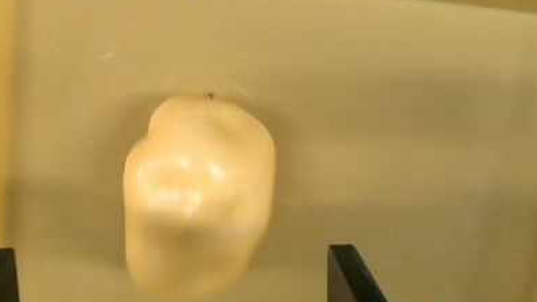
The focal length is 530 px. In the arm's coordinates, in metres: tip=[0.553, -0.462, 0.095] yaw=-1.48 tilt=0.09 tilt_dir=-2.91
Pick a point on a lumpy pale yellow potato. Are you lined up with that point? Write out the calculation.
Lumpy pale yellow potato: at (198, 173)
Where the gripper would land: (179, 223)
Gap right in the picture ≈ 0.008 m
Gap up in the picture ≈ 0.019 m
Picture right, in the arm's axes = (cos(yaw), sin(yaw)) = (cos(-1.48), sin(-1.48)) = (0.091, -0.996)
Picture up, in the arm's axes = (-sin(yaw), cos(yaw)) = (0.996, 0.091)
Move = gap right × picture right + gap up × picture up = 0.008 × (0.091, -0.996) + 0.019 × (0.996, 0.091) = (0.020, -0.006) m
Target = tip + move = (0.553, -0.462) + (0.020, -0.006) = (0.573, -0.468) m
Length of the move = √(0.020² + (-0.006)²) = 0.021 m
Lined up (within 0.02 m)? 0.021 ≥ 0.02, so no
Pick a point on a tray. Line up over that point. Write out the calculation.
Tray: at (445, 95)
Where the gripper would land: (179, 223)
Gap right in the picture ≈ 0.127 m
Gap up in the picture ≈ 0.036 m
Picture right, in the arm's axes = (cos(yaw), sin(yaw)) = (cos(-1.48), sin(-1.48)) = (0.091, -0.996)
Picture up, in the arm's axes = (-sin(yaw), cos(yaw)) = (0.996, 0.091)
Move = gap right × picture right + gap up × picture up = 0.127 × (0.091, -0.996) + 0.036 × (0.996, 0.091) = (0.047, -0.123) m
Target = tip + move = (0.553, -0.462) + (0.047, -0.123) = (0.600, -0.585) m
Length of the move = √(0.047² + (-0.123)²) = 0.132 m
Lined up before moving (within 0.02 m)? 0.132 ≥ 0.02, so no
